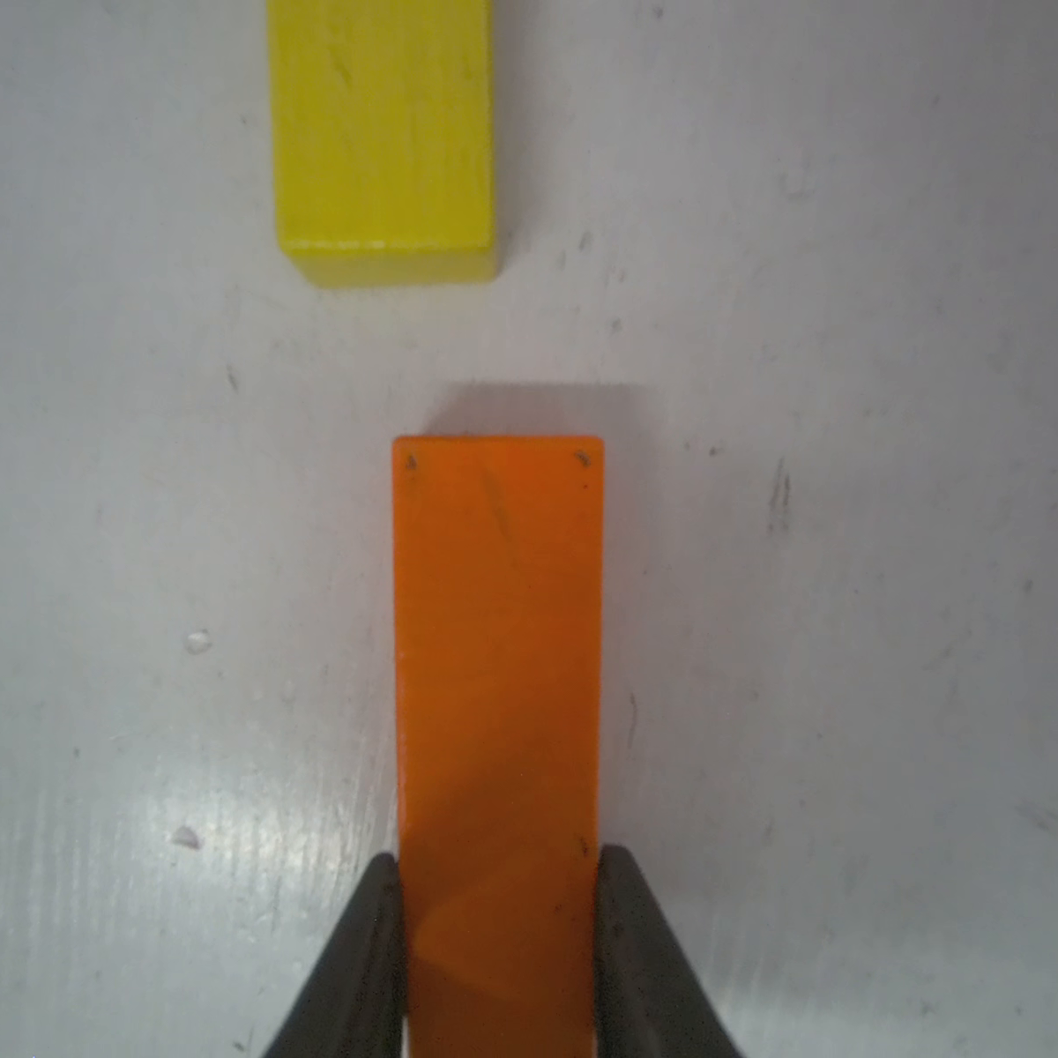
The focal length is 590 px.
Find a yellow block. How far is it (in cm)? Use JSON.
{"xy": [383, 137], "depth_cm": 7.2}
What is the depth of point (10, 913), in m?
0.10
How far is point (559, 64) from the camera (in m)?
0.08
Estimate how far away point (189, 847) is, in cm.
9.6
